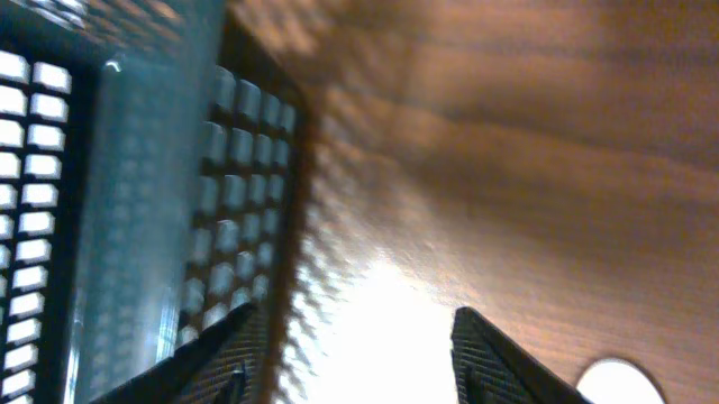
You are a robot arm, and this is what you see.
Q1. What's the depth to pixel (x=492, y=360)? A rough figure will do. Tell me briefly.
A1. Close to 7 centimeters.

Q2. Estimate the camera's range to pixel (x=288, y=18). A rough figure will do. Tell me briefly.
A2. The camera is 15 centimeters from pixel (x=288, y=18).

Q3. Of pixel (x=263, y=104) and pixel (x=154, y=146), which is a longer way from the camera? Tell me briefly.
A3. Farther: pixel (x=154, y=146)

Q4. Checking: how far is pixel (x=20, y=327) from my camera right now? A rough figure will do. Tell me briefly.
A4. Roughly 15 centimeters.

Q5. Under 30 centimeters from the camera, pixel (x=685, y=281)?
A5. yes

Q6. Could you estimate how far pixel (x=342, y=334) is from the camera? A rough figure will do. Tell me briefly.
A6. 15 centimeters, roughly.

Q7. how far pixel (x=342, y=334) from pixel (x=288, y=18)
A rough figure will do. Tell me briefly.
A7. Around 13 centimeters.

